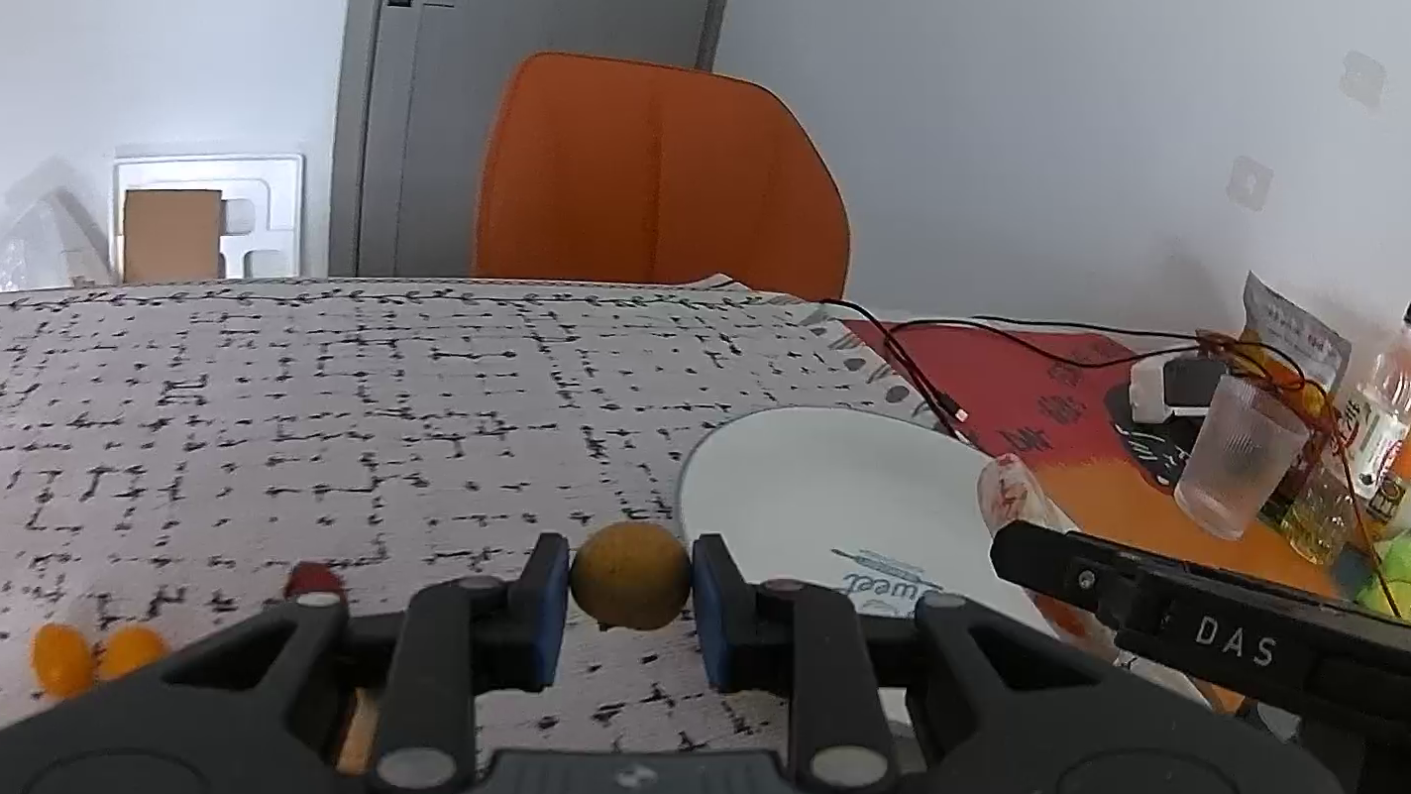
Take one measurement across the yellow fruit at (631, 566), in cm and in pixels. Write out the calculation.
True size ≈ 2.0 cm
Edges: (623, 625), (638, 521)
Apparent size = √((638 - 623)² + (625 - 521)²) = 105 px
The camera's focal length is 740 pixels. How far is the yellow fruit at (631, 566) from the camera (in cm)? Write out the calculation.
Distance from the camera = focal length × true size / apparent size = 740 × 2.0 / 105 = 14.1 cm
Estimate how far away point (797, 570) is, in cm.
30.6
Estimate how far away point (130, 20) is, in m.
1.185
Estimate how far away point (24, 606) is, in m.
0.192
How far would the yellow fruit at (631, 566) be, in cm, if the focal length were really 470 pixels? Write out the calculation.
Distance from the camera = focal length × true size / apparent size = 470 × 2.0 / 105 = 9.0 cm
